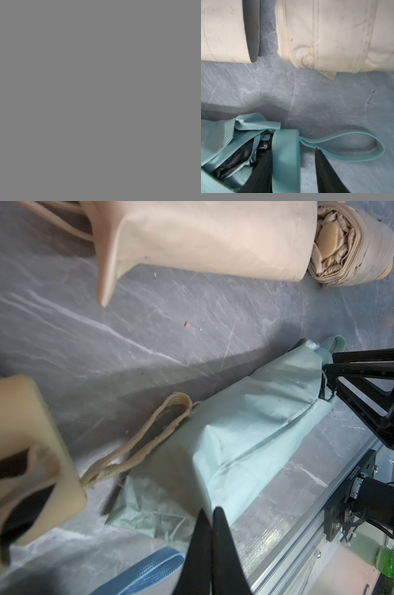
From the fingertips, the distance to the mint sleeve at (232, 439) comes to 0.042 m.
